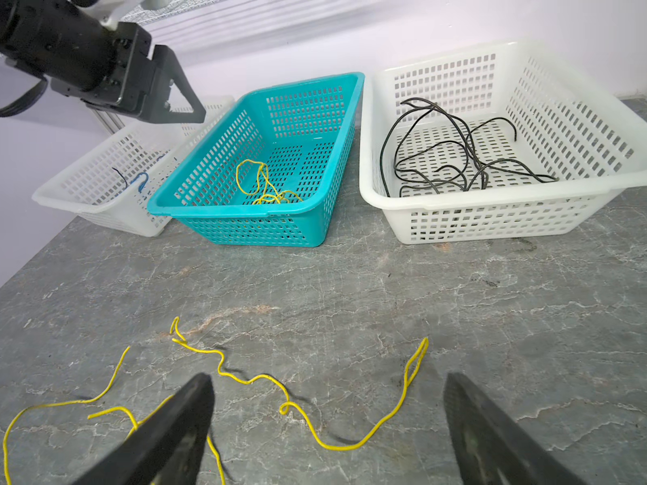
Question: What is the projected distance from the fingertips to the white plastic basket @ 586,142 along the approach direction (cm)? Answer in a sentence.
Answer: Projected onto the approach axis, the distance from the fingertips to the white plastic basket @ 586,142 comes to 24.4 cm.

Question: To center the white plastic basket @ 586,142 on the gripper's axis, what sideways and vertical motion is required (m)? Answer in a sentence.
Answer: The gripper should go 0.287 m to the right and 0.036 m up.

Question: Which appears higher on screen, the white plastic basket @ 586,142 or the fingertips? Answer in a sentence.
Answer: The white plastic basket @ 586,142 is higher in the photo.

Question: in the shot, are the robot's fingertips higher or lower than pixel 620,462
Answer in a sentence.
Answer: In the shot, the robot's fingertips appear higher than pixel 620,462.

